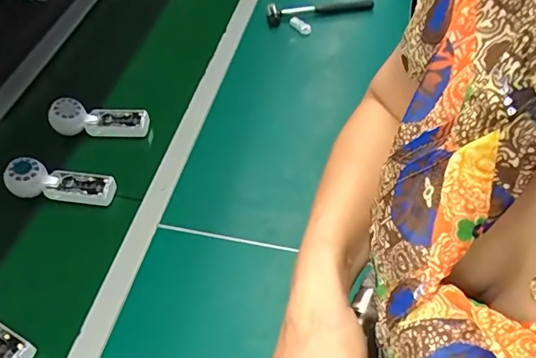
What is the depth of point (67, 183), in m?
0.722
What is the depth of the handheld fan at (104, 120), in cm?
82.6
